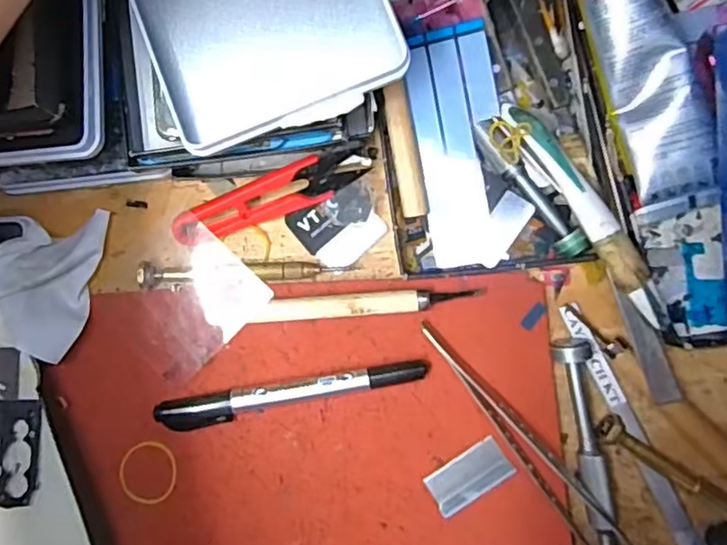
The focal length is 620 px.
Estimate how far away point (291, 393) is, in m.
0.289
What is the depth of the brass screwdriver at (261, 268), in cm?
31.0
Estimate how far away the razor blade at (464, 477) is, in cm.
28.0
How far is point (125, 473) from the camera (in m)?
0.302
